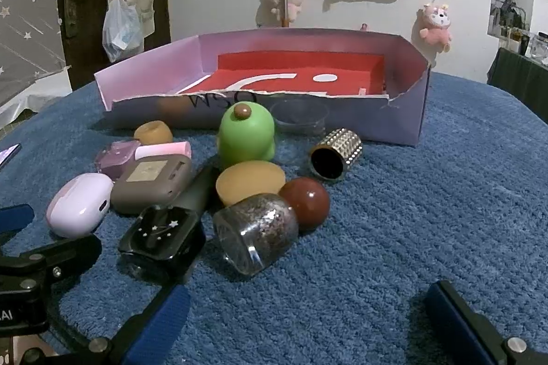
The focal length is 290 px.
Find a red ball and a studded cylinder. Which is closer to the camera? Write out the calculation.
Red ball: at (305, 202), depth ≈ 11.9 cm
Studded cylinder: at (336, 159), depth ≈ 15.8 cm
Comparison: 11.9 < 15.8
Closer: red ball
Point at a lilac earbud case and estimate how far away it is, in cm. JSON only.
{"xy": [79, 205], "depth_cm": 11.7}
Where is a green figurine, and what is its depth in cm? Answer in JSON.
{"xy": [247, 135], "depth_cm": 14.2}
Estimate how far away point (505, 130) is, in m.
0.23
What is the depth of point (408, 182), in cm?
16.1
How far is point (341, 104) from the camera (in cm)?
18.0
